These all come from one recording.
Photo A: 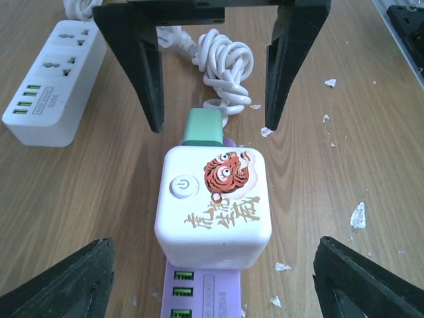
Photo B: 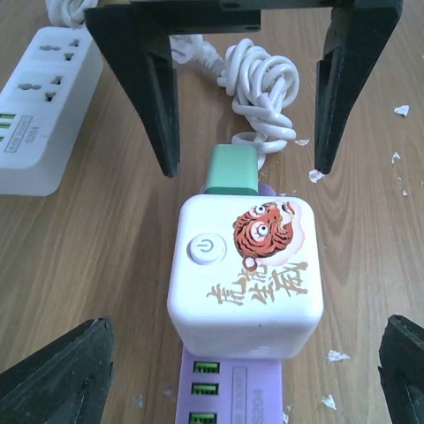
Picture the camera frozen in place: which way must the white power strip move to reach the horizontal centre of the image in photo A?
right
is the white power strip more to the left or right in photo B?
left
